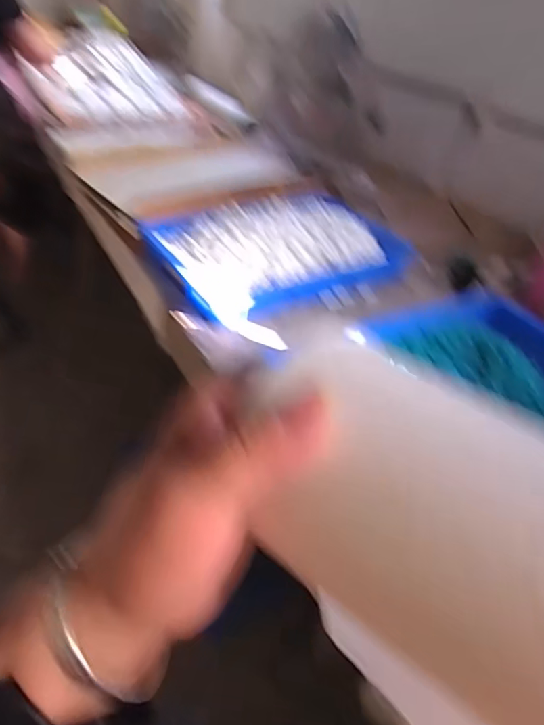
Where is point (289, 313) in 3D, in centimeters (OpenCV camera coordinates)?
(3.9, -10.8, 108.9)

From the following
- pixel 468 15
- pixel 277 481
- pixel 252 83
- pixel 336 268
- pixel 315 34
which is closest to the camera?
pixel 277 481

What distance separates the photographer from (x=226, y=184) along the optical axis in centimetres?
133.7

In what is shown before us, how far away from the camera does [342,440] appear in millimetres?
145

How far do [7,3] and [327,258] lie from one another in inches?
67.90

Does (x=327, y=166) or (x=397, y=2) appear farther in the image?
(x=327, y=166)

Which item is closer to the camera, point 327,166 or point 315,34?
point 315,34

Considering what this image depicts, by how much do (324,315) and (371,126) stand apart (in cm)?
85.2

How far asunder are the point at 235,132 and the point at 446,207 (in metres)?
0.96

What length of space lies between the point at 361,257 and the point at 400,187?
67.3 cm

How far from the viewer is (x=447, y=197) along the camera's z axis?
1620mm

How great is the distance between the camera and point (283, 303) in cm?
107.2

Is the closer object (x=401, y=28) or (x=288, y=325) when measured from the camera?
(x=288, y=325)

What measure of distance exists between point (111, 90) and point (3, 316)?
4.124ft

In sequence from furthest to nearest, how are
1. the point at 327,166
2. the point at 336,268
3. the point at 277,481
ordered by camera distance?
the point at 327,166 > the point at 336,268 > the point at 277,481

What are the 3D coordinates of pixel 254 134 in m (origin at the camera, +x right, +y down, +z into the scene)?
(-0.071, -0.904, 1.970)

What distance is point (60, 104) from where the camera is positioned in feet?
6.30

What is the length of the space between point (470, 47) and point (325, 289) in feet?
2.93

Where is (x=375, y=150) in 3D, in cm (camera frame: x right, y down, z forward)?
(34.1, -70.2, 164.2)

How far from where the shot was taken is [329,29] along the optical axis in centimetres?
152.2

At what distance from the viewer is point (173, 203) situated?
1259 mm

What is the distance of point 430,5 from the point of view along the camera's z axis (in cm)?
137.8

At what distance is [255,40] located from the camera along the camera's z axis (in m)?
2.15
